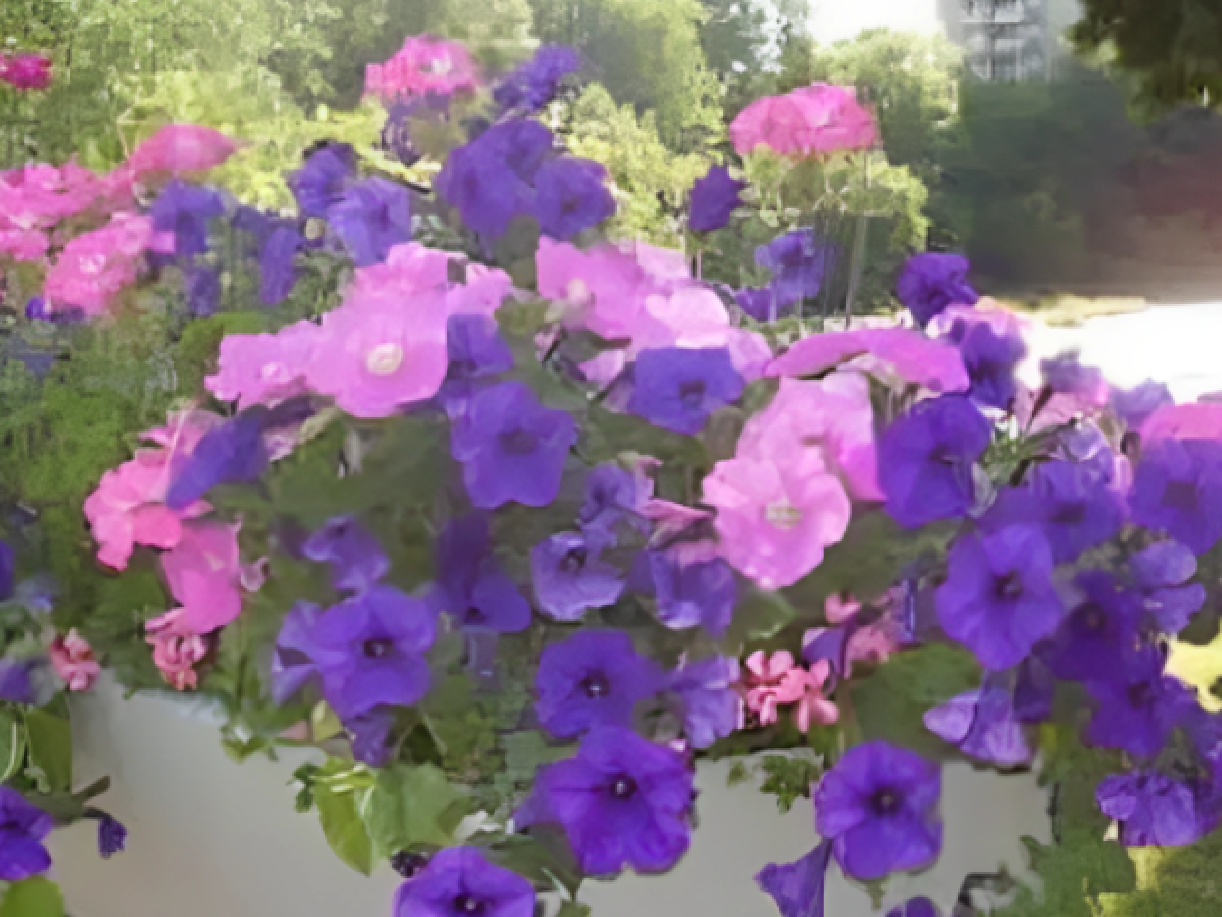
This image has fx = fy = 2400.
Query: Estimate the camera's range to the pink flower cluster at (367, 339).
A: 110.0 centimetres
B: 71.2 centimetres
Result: A
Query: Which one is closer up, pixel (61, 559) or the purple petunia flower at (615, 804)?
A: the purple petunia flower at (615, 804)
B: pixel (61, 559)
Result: A
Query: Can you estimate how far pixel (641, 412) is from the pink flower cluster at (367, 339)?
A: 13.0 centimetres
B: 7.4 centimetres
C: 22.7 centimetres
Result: A
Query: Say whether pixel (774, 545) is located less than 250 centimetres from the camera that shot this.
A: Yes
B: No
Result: A
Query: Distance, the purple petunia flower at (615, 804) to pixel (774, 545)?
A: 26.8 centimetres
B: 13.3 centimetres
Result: B
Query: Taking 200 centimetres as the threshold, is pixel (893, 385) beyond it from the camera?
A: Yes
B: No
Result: B
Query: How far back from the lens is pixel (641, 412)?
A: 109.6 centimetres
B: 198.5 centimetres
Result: A
